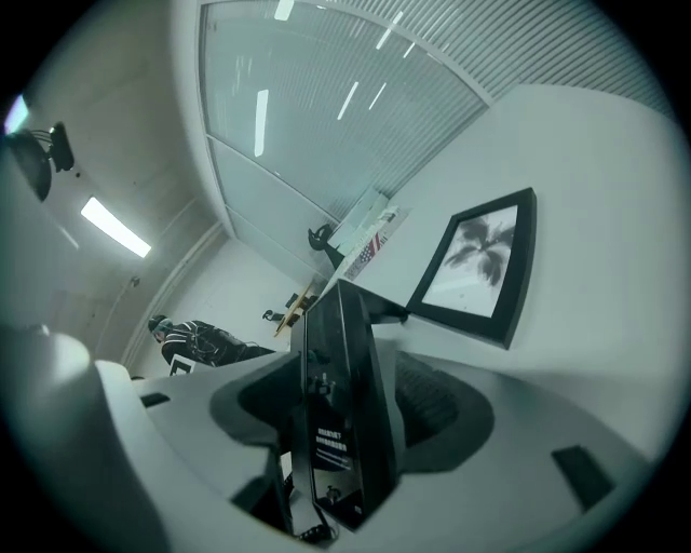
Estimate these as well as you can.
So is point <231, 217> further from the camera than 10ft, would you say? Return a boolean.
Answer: False
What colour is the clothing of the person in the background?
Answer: Black with white stripes
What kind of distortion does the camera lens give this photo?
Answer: Strong fisheye distortion
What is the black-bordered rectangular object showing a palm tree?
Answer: It is a framed picture.
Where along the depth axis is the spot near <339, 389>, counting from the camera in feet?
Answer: About 0.3ft.
